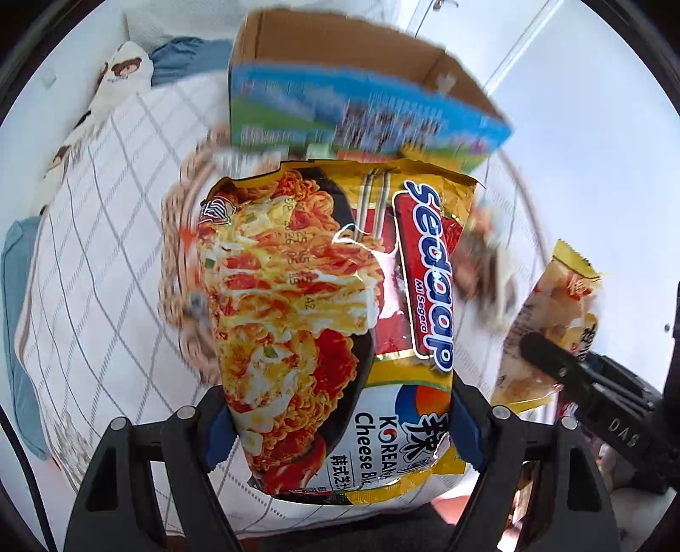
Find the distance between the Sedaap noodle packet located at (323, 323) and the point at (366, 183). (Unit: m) 0.055 m
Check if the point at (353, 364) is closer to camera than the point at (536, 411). yes
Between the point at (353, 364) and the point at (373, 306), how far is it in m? 0.020 m
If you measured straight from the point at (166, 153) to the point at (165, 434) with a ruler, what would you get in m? 0.356 m
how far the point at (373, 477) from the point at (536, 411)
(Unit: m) 0.355 m
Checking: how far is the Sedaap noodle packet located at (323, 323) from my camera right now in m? 0.082 m
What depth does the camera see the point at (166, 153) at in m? 0.256 m
